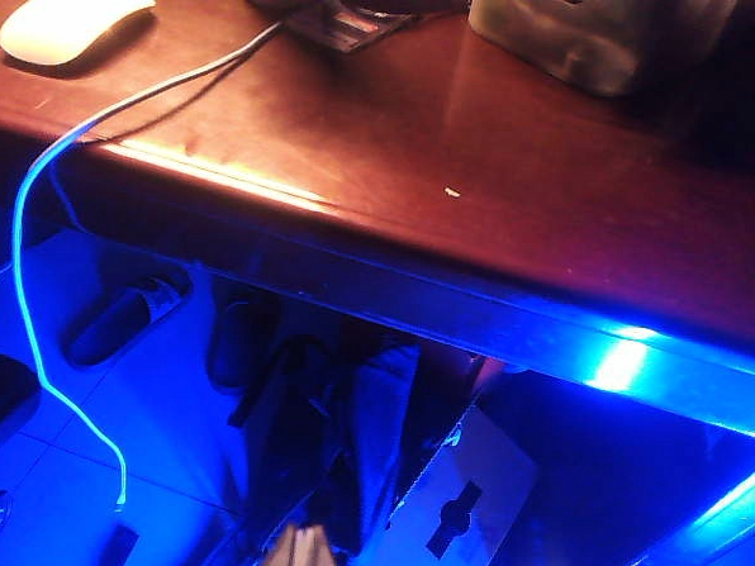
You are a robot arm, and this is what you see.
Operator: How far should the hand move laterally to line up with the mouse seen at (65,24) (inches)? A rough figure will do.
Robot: Left by 7 inches
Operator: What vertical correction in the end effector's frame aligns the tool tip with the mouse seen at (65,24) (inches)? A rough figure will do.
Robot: Up by 2 inches
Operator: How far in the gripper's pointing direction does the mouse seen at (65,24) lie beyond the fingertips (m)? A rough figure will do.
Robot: 0.33 meters
